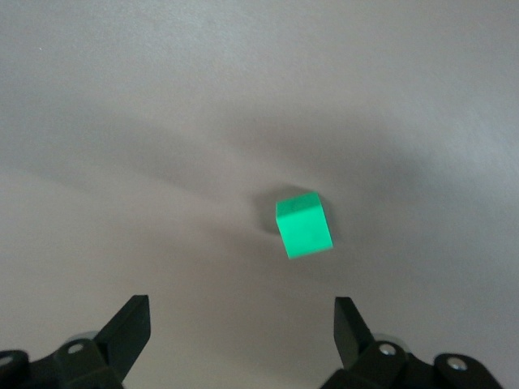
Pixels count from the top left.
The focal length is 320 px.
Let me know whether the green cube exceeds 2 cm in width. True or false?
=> True
